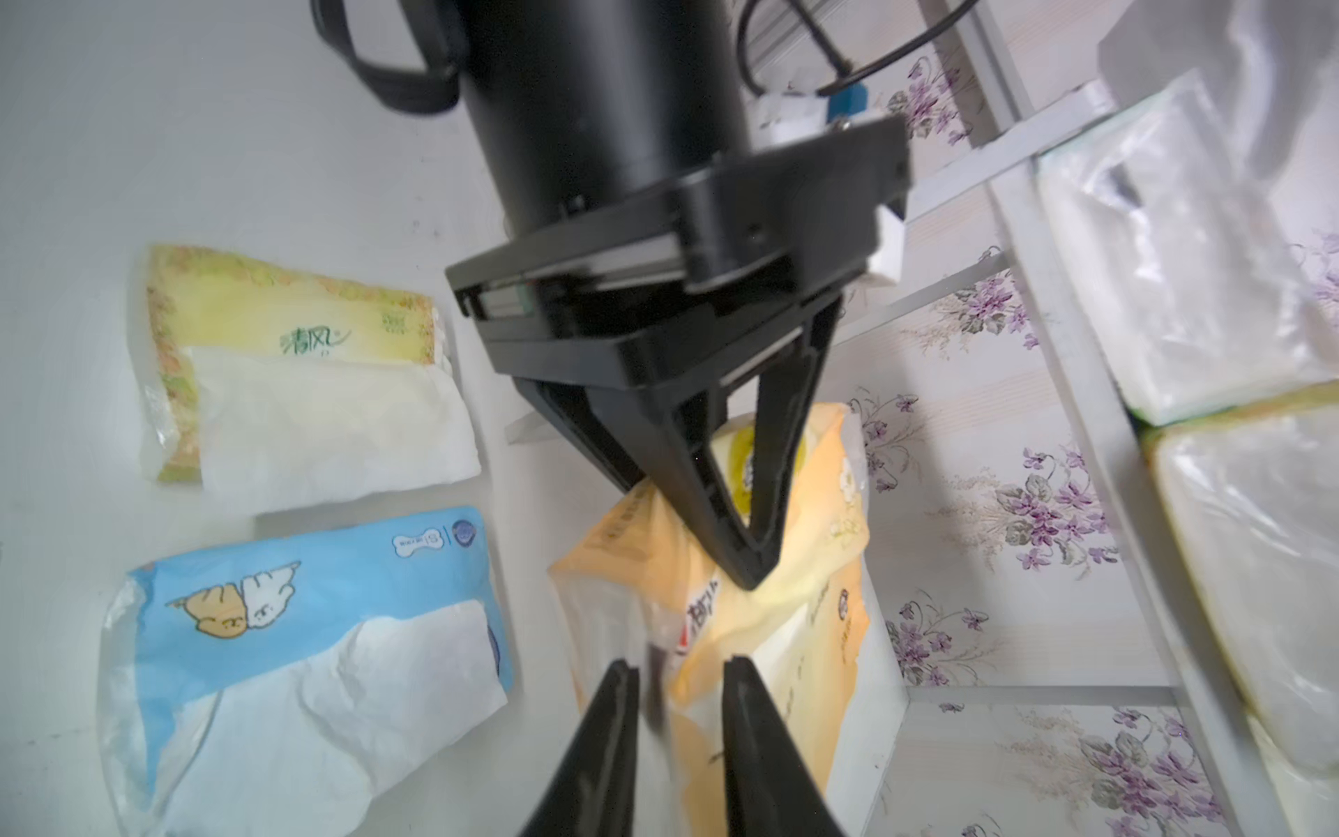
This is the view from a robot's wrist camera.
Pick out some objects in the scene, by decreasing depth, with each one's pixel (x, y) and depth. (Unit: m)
yellow tissue pack: [197, 296], 0.219 m
white tissue pack: [276, 688], 0.184 m
blue tissue pack: [210, 621], 0.184 m
metal shelf rack: [1202, 688], 0.156 m
white tissue pack: [1194, 299], 0.140 m
yellow tissue pack: [640, 575], 0.106 m

